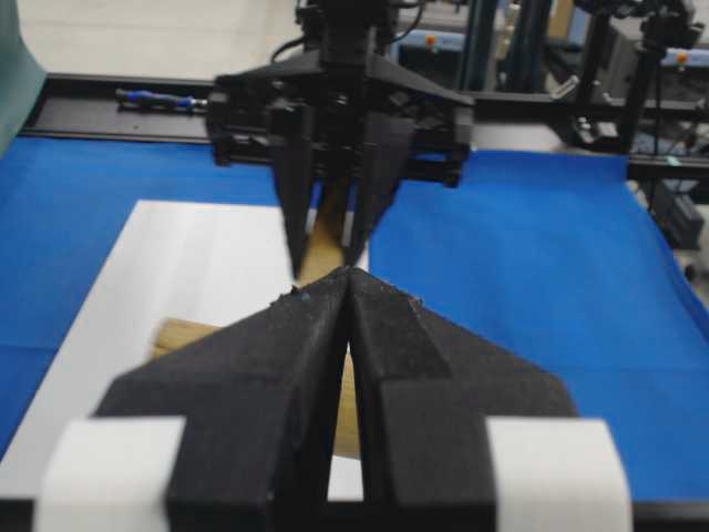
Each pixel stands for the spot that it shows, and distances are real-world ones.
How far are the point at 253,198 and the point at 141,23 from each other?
2.733 meters

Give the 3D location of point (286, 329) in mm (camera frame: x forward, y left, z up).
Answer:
(86, 7, -8)

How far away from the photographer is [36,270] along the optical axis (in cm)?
59.5

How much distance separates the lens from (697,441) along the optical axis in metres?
0.088

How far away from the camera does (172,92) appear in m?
0.932

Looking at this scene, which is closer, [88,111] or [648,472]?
[648,472]

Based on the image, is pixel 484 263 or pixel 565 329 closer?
pixel 565 329

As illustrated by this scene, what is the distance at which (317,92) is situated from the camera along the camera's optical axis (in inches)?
14.10

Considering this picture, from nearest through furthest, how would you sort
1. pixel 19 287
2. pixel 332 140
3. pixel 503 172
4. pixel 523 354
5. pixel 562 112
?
1. pixel 523 354
2. pixel 332 140
3. pixel 19 287
4. pixel 503 172
5. pixel 562 112

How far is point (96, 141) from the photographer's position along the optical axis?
0.798m

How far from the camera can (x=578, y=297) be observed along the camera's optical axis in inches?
23.79

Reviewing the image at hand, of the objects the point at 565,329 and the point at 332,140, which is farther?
the point at 332,140

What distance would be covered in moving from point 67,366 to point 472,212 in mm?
641

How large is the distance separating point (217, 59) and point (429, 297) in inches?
96.62

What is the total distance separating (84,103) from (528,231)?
566 mm

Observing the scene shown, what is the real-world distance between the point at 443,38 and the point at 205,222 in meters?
2.483

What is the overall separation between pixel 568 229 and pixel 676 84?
8.985 ft

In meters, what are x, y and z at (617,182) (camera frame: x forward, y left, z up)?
(0.778, -0.304, 0.088)

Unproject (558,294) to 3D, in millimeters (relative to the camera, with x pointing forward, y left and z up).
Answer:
(604, -186, -27)

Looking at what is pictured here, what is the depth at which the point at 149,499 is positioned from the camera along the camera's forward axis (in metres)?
0.052

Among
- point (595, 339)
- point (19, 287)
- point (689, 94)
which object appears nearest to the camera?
point (595, 339)

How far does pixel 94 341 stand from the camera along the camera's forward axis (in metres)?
0.111

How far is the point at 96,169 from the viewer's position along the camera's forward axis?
74.3 cm
